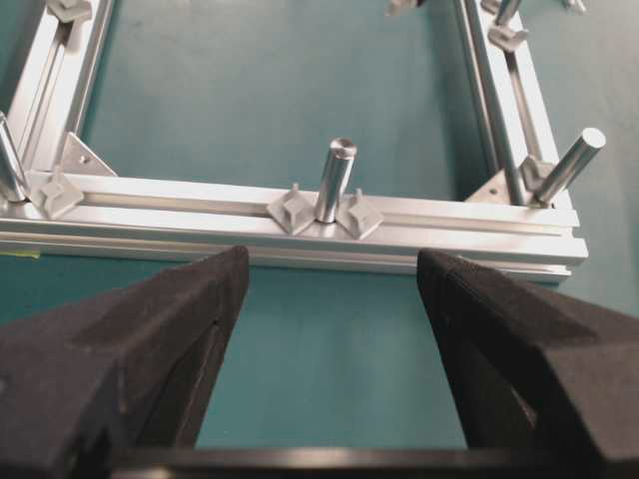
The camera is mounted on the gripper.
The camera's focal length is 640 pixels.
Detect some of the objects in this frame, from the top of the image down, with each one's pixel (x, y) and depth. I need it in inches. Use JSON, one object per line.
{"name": "gray plastic clip", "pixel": [508, 40], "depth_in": 16.3}
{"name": "silver metal rod", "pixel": [591, 141], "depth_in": 11.9}
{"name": "silver metal rod", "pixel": [342, 153], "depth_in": 10.9}
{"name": "gray plastic clip", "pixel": [533, 172], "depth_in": 14.0}
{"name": "gray plastic clip", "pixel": [58, 196], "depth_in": 12.0}
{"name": "gray plastic clip", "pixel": [293, 212], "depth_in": 12.5}
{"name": "gray plastic clip", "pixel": [355, 215], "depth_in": 12.6}

